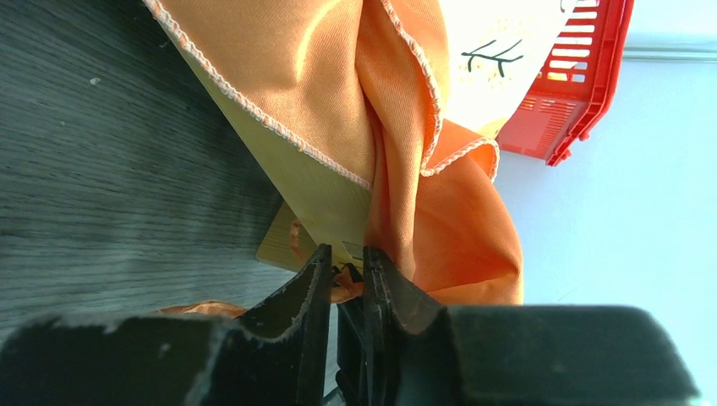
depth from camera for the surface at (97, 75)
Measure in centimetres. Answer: 12.8cm.
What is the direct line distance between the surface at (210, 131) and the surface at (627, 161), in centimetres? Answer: I'd say 90.7cm.
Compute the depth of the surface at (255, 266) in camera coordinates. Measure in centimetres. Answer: Estimated at 23.9cm.
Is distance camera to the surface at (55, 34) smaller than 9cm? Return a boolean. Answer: False
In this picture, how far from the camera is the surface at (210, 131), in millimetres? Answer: 182mm from the camera.
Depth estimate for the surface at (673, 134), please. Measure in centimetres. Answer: I'd say 77.0cm.
